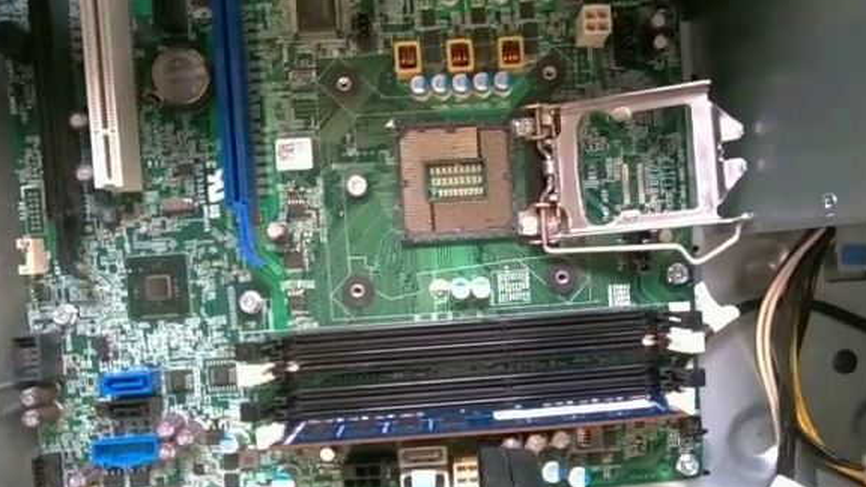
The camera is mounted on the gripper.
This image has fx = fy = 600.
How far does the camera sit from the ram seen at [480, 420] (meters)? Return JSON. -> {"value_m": 0.201}
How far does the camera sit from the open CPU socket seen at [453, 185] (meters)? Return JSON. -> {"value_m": 0.215}
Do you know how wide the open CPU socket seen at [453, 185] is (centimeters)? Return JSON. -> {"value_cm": 3.9}
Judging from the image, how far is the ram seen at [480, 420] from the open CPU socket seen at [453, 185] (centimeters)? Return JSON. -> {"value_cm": 8.3}
